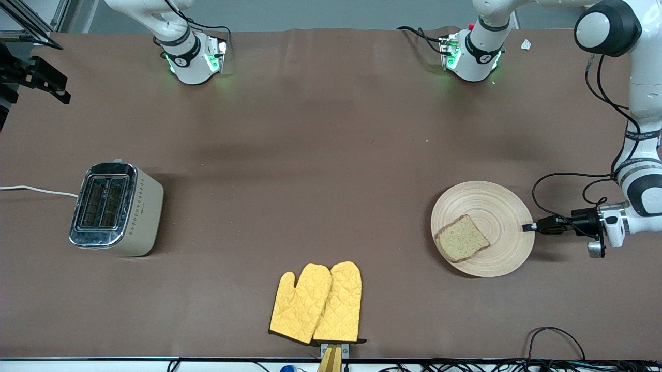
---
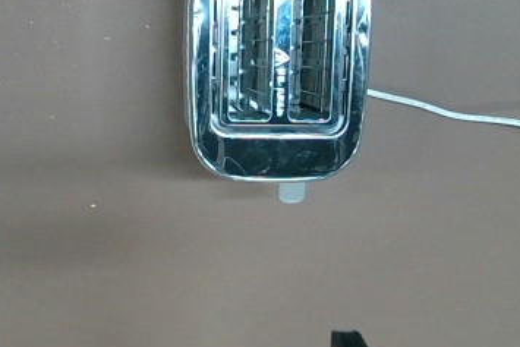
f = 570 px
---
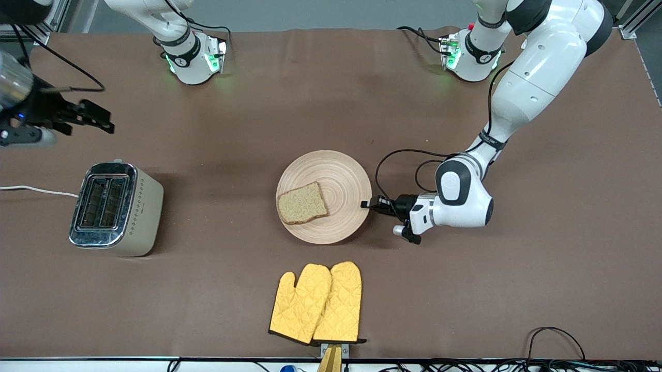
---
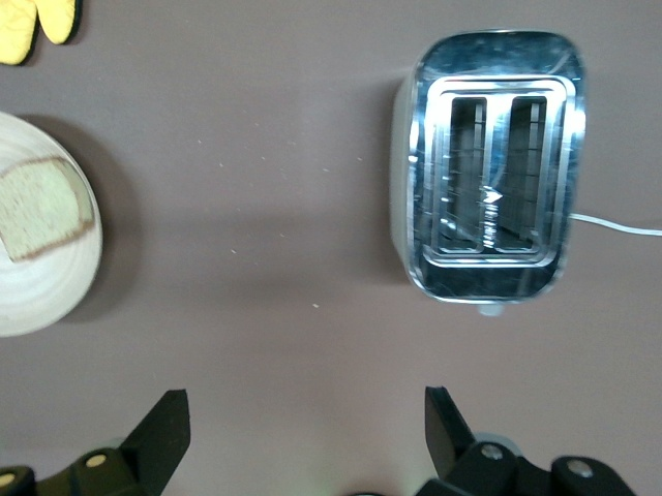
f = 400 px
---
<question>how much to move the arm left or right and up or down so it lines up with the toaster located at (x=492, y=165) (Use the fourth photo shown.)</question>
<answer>right: 0.157 metres and up: 0.112 metres</answer>
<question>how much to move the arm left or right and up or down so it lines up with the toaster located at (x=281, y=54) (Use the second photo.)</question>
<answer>right: 0.082 metres and up: 0.092 metres</answer>
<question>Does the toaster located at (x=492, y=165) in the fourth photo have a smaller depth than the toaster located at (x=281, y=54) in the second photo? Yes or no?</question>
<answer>yes</answer>
